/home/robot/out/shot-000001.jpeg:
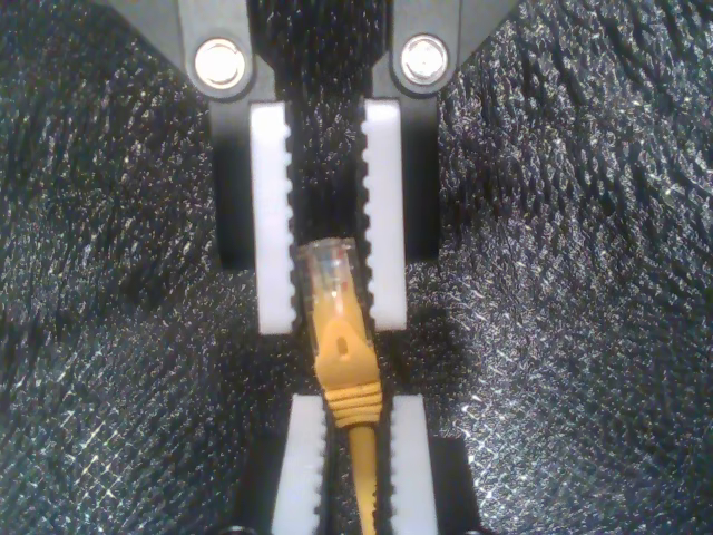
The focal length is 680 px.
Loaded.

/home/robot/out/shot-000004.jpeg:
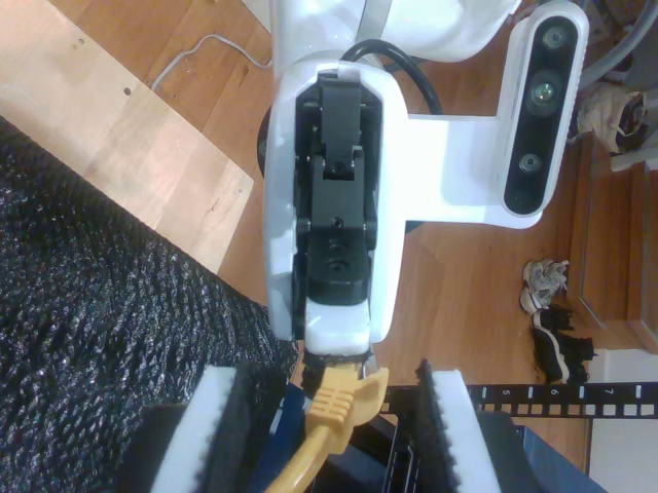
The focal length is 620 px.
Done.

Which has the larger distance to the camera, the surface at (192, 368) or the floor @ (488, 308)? the floor @ (488, 308)
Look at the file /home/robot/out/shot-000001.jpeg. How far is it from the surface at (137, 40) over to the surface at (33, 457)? 0.240 metres
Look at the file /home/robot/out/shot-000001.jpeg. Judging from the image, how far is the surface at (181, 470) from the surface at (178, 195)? 0.150 metres
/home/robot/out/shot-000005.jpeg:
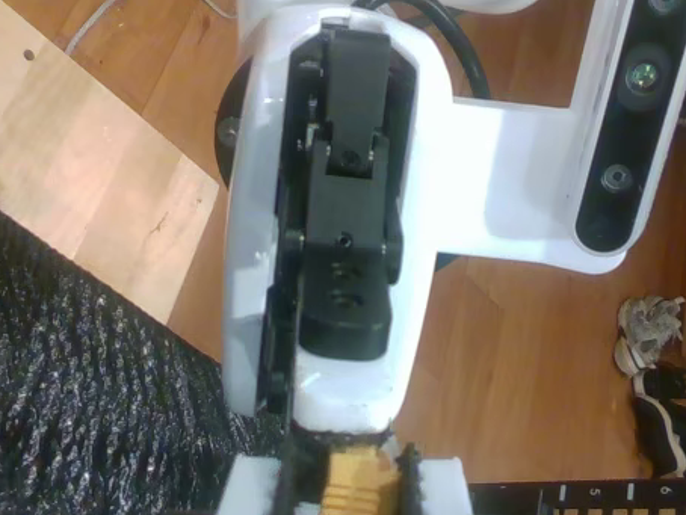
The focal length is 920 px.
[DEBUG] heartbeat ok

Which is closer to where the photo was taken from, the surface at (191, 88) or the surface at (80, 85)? the surface at (80, 85)
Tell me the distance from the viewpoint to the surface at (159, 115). 2.009 metres
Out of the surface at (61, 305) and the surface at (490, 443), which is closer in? the surface at (61, 305)
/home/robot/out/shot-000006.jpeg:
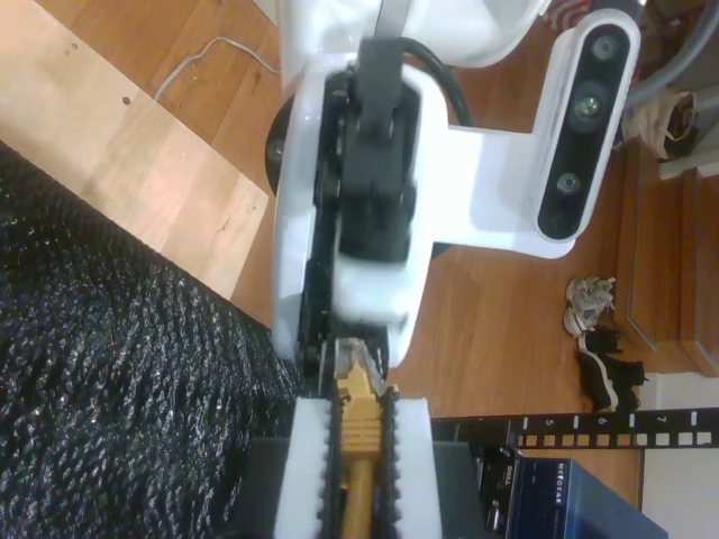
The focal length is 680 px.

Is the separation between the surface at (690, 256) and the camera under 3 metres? no
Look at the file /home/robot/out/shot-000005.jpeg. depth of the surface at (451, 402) 2.758 metres
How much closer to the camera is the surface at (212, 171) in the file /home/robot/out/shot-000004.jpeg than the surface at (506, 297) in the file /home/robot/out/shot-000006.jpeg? 2.488 metres
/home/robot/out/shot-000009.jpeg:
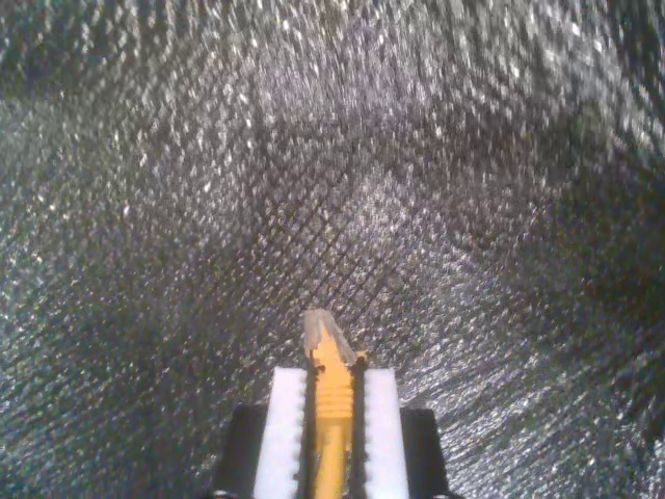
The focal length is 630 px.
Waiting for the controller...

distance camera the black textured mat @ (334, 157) 0.340 metres
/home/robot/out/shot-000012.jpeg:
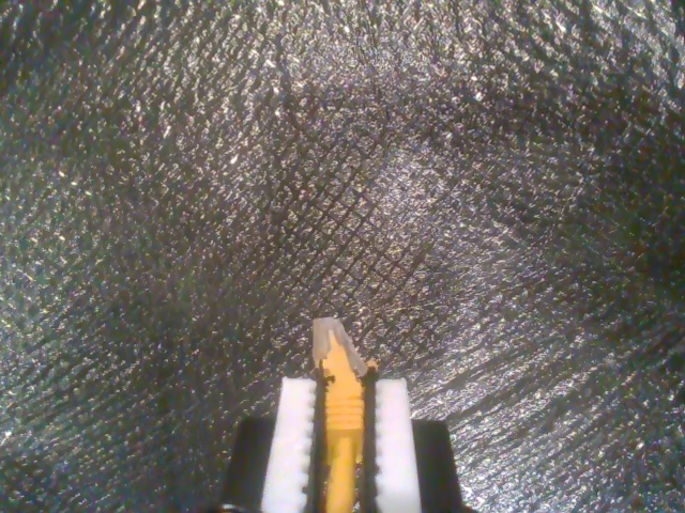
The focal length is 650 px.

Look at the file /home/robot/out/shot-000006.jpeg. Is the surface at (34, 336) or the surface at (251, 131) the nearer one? the surface at (34, 336)
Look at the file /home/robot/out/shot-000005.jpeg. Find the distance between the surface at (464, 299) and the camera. 2.898 metres
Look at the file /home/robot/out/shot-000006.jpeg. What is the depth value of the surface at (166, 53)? 1.891 metres
